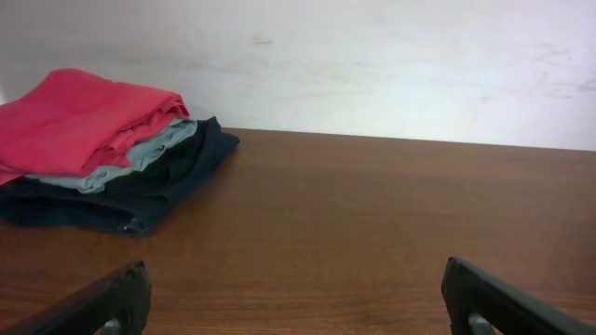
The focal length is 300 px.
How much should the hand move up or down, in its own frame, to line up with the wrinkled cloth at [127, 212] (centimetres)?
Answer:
12.4 centimetres down.
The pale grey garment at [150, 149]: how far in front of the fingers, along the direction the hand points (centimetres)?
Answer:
30.2 centimetres.
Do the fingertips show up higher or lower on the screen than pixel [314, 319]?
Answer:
Higher.
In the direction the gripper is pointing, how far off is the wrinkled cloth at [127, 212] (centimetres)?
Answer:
21.3 centimetres.
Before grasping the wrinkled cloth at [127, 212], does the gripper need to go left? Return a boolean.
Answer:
True
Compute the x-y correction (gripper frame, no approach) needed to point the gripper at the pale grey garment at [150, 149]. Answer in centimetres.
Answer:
20.0 centimetres to the left, then 8.3 centimetres down.
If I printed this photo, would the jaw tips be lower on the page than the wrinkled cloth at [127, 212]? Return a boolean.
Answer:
True.
